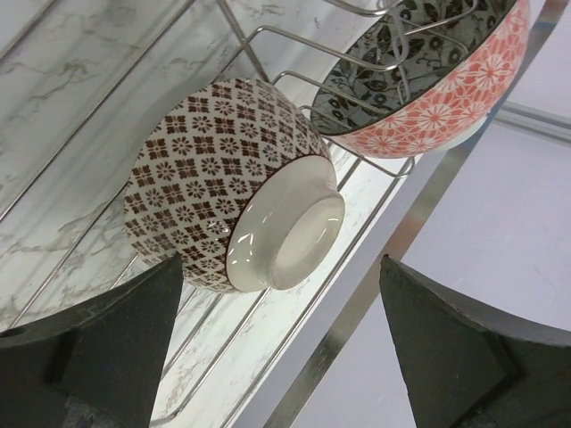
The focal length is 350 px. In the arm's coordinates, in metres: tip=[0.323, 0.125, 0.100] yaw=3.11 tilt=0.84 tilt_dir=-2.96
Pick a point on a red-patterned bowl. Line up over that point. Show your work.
Red-patterned bowl: pixel (457, 84)
Going straight down, the gripper lands at: (273, 259)
Offset right in the image: about 0.073 m
Offset up in the image: about 0.062 m
Image right, in the arm's axes = (cos(yaw), sin(yaw)) = (cos(3.11), sin(3.11)) = (-1.000, 0.032)
Image up, in the arm's axes = (-sin(yaw), cos(yaw)) = (-0.032, -1.000)
Move = offset right * image right + offset up * image up = 0.073 * (-1.000, 0.032) + 0.062 * (-0.032, -1.000) = (-0.075, -0.060) m
Target = tip + move = (0.323, 0.125) + (-0.075, -0.060) = (0.248, 0.065) m
Length of the move = sqrt((-0.075)^2 + (-0.060)^2) = 0.096 m
Lined up to begin with (within 0.02 m)? 0.096 >= 0.02, so no
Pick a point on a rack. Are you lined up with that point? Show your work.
Rack: pixel (401, 37)
Going straight down, the gripper lands at: (273, 259)
Offset right in the image: about 0.135 m
Offset up in the image: about 0.059 m
Image right, in the arm's axes = (cos(yaw), sin(yaw)) = (cos(3.11), sin(3.11)) = (-1.000, 0.032)
Image up, in the arm's axes = (-sin(yaw), cos(yaw)) = (-0.032, -1.000)
Move = offset right * image right + offset up * image up = 0.135 * (-1.000, 0.032) + 0.059 * (-0.032, -1.000) = (-0.137, -0.055) m
Target = tip + move = (0.323, 0.125) + (-0.137, -0.055) = (0.186, 0.070) m
Length of the move = sqrt((-0.137)^2 + (-0.055)^2) = 0.148 m
Lined up (within 0.02 m)? 0.148 >= 0.02, so no
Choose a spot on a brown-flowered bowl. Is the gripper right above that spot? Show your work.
Brown-flowered bowl: pixel (233, 183)
Going straight down, the gripper lands at: (273, 259)
Offset right in the image: about -0.002 m
Offset up in the image: about 0.032 m
Image right, in the arm's axes = (cos(yaw), sin(yaw)) = (cos(3.11), sin(3.11)) = (-1.000, 0.032)
Image up, in the arm's axes = (-sin(yaw), cos(yaw)) = (-0.032, -1.000)
Move = offset right * image right + offset up * image up = -0.002 * (-1.000, 0.032) + 0.032 * (-0.032, -1.000) = (0.001, -0.032) m
Target = tip + move = (0.323, 0.125) + (0.001, -0.032) = (0.324, 0.093) m
Length of the move = sqrt(0.001^2 + (-0.032)^2) = 0.032 m
Lined up (within 0.02 m)? 0.032 >= 0.02, so no
